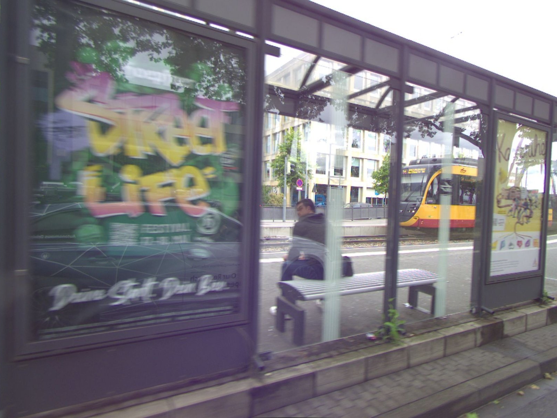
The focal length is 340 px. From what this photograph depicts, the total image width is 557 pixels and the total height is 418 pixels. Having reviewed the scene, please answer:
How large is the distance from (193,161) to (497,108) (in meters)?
3.53

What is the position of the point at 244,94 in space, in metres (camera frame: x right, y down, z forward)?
(-0.22, -0.71, 2.25)

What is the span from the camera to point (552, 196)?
20865mm

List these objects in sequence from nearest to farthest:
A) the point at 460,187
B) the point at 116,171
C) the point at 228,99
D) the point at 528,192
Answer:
the point at 116,171, the point at 228,99, the point at 528,192, the point at 460,187

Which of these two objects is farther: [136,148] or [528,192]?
[528,192]

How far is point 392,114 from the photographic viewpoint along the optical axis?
9.91 feet

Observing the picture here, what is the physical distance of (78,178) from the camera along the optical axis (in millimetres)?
1932

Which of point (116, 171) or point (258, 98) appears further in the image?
point (258, 98)

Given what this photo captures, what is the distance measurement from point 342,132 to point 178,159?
1.31 meters

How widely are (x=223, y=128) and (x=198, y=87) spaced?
28cm

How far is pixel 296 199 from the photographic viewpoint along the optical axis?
3.57 metres

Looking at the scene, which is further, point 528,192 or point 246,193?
point 528,192

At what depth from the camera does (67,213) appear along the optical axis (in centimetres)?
187

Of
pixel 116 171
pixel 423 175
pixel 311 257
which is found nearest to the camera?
pixel 116 171

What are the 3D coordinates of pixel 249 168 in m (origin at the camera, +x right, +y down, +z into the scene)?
(-0.19, -0.26, 2.33)

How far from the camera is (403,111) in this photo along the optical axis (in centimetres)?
303

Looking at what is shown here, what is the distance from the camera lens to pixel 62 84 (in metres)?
1.82

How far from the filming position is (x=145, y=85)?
6.65ft

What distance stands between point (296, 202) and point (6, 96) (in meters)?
2.43

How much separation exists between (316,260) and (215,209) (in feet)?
4.17

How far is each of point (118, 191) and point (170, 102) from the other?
591 millimetres

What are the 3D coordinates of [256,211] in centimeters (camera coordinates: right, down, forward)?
(-15, 2, 232)

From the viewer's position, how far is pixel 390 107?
302cm
